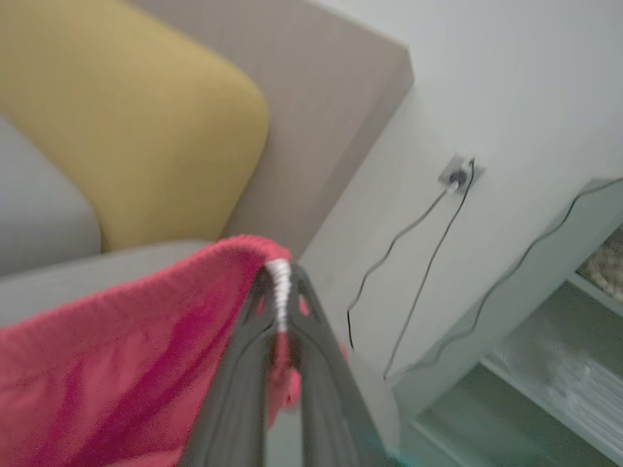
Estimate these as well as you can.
[INFO] camera depth of the spot at 454,111: 34 inches
[INFO] Euclidean the spot at 400,224–the spot at 454,111: 13 inches
[INFO] estimated 3D distance, the spot at 451,84 to the spot at 610,267: 21 inches
[INFO] lens-to-spot at 610,267 distance: 26 inches
